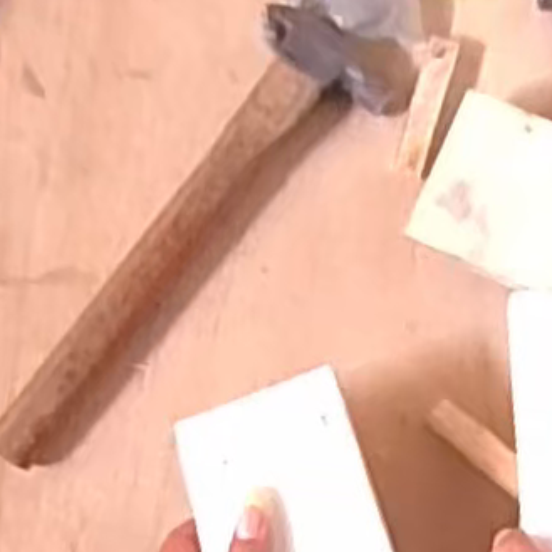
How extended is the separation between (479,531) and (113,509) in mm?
206

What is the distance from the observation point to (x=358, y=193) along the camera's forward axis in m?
0.67

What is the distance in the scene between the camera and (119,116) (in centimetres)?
69.9

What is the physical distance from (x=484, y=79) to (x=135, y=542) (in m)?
0.34

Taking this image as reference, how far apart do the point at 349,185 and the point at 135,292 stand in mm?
138

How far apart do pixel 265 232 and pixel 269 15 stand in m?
0.12

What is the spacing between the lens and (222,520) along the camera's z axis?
596 mm

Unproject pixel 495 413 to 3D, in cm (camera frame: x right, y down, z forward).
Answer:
(12.3, 7.7, 64.6)

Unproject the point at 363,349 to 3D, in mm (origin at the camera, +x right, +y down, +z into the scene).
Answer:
(49, 42, 653)

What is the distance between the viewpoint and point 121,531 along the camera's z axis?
0.66 meters

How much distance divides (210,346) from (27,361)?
0.346 ft

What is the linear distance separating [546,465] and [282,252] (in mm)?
196

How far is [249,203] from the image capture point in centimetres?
67.9

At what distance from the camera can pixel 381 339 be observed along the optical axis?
65.1cm

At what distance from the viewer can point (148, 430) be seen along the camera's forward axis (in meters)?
0.67

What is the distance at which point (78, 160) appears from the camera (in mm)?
699

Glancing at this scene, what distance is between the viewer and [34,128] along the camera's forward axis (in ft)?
2.30

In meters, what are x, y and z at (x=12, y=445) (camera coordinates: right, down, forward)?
(-0.146, 0.094, 0.654)

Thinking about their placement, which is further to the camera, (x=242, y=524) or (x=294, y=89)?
(x=294, y=89)
